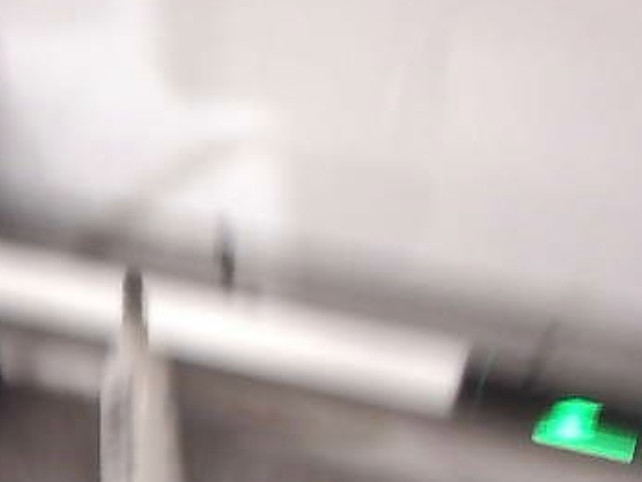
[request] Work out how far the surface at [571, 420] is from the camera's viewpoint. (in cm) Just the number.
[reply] 18
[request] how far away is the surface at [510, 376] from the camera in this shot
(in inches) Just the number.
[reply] 7
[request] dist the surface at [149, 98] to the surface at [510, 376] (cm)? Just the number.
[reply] 9
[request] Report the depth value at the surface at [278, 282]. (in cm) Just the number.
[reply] 17
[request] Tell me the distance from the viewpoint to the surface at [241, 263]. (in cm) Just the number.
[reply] 17
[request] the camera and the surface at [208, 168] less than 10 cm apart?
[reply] no
